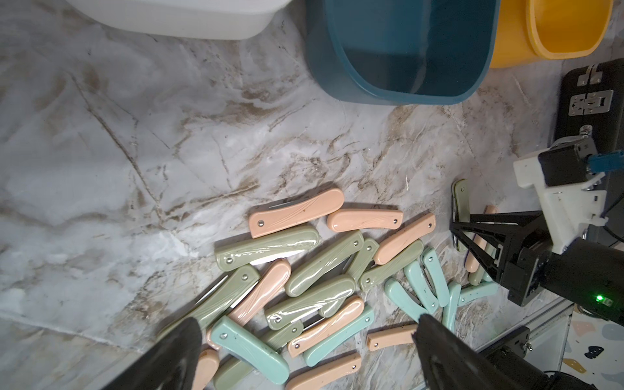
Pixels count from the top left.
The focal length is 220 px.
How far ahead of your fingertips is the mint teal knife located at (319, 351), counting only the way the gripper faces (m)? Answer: about 0.087 m
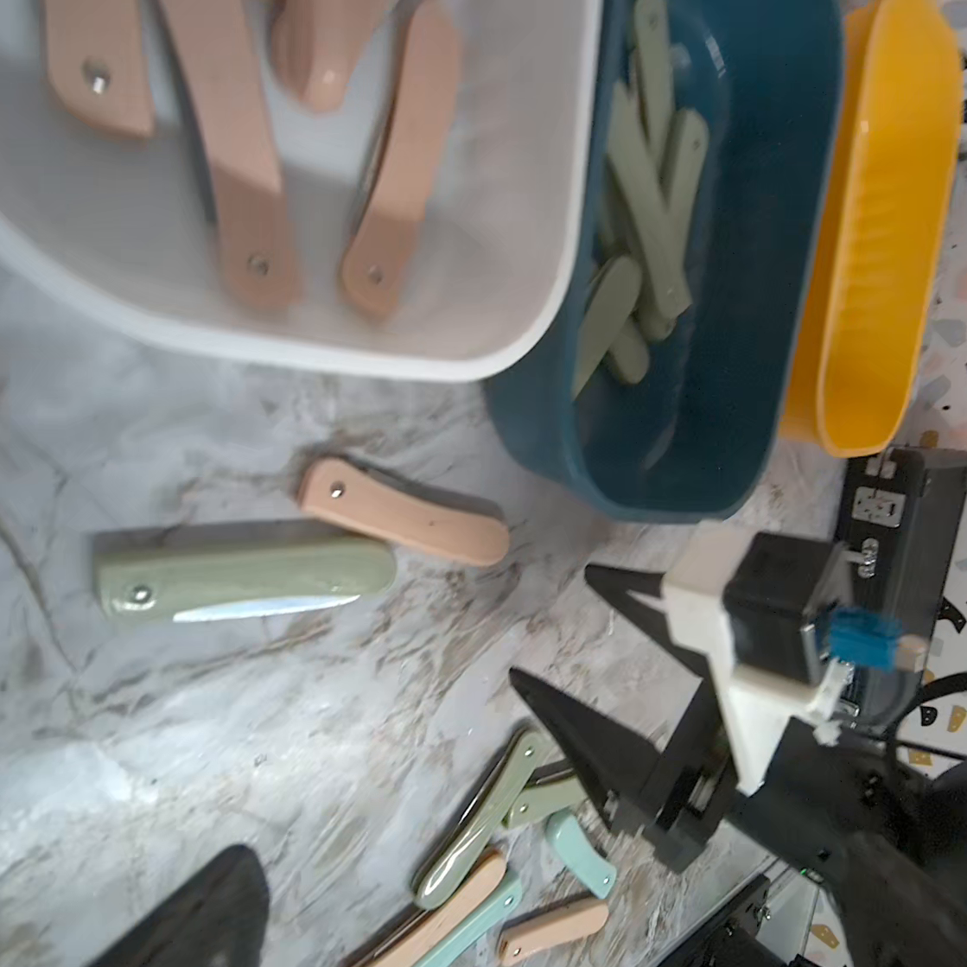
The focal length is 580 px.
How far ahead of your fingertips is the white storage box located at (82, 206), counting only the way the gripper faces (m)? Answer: about 0.113 m
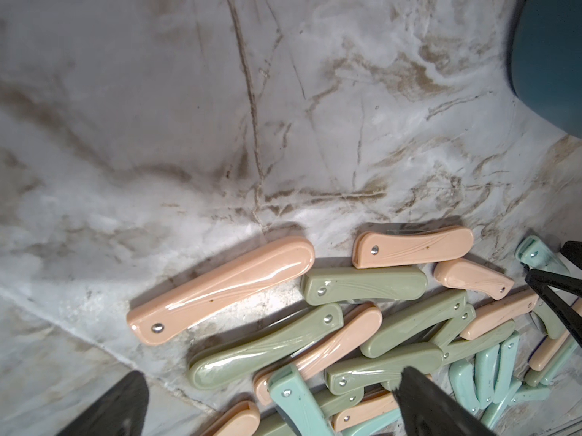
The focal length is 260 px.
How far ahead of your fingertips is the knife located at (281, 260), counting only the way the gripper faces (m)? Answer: about 0.053 m
